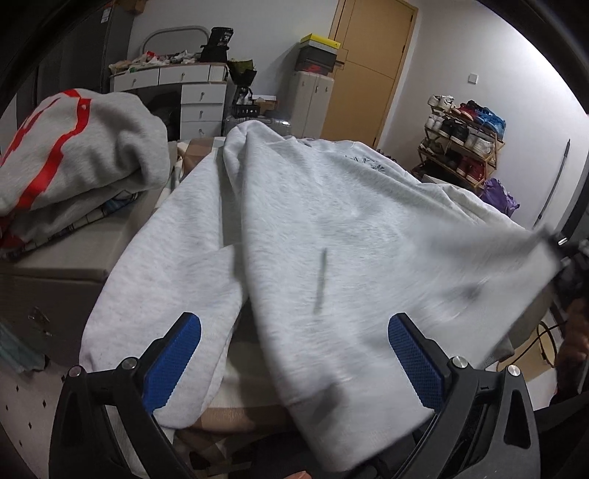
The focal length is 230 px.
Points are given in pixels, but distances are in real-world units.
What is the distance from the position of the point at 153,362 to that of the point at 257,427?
0.09 m

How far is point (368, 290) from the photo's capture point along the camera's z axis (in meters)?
0.20

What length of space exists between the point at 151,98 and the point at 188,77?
47.2 cm

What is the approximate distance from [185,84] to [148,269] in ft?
4.91

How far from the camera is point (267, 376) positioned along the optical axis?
0.449ft

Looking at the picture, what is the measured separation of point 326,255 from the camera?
0.23 metres

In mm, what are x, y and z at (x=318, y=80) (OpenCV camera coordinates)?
(164, -1138, 1200)

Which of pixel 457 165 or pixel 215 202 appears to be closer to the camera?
pixel 215 202

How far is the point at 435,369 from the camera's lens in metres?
0.06

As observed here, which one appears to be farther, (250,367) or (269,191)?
(269,191)

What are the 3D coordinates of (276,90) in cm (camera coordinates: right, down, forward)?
(-14.3, -130.7, 151.7)

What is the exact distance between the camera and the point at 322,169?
389mm

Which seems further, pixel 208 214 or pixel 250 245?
pixel 208 214

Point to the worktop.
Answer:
(74, 254)

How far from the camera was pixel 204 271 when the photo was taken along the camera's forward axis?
0.548 feet

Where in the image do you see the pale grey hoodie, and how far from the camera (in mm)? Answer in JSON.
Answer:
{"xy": [331, 221], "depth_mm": 275}

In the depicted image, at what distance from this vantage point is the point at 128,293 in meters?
0.13

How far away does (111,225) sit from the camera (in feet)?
0.52

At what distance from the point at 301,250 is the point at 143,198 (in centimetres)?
18.4
